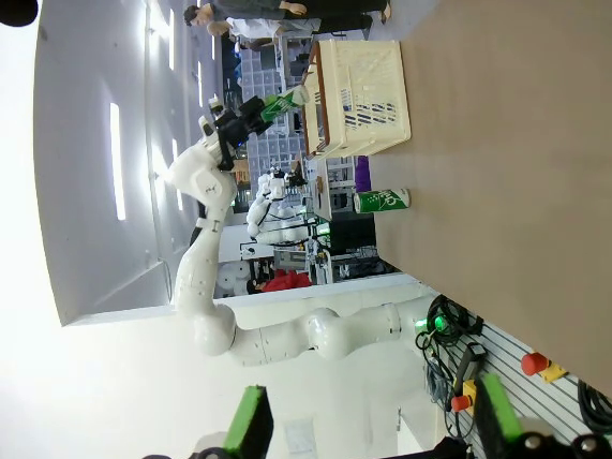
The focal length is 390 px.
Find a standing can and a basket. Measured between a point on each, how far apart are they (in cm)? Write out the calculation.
Standing can: at (383, 200), depth: about 93.8 cm
Basket: at (359, 97), depth: about 82.9 cm
Difference across the image: about 23.2 cm
Depth difference = 93.8 - 82.9 = 10.9 cm
Distance = sqrt(difference across the image^2 + depth difference^2) = sqrt(23.2^2 + 10.9^2) = 25.6 cm
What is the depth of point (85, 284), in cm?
228.3
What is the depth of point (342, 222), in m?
3.590
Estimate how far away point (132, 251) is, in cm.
313.5
